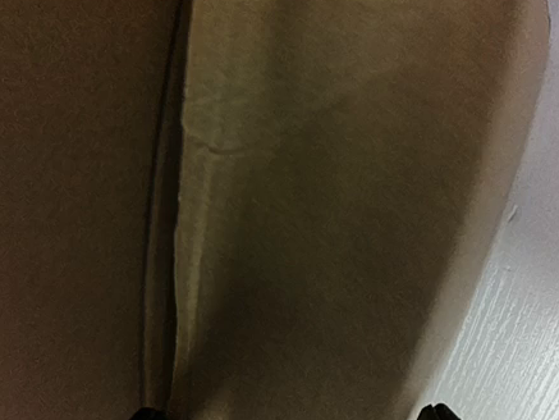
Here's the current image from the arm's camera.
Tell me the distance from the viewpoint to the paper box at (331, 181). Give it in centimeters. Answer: 13.6 cm or so.
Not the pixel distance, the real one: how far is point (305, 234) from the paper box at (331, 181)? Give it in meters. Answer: 0.020 m
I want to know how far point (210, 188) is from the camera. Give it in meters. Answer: That's 0.147 m.
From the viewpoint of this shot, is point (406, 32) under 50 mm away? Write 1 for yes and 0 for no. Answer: 0
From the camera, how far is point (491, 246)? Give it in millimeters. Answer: It's about 132 mm away.
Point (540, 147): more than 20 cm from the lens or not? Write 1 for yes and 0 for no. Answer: 0
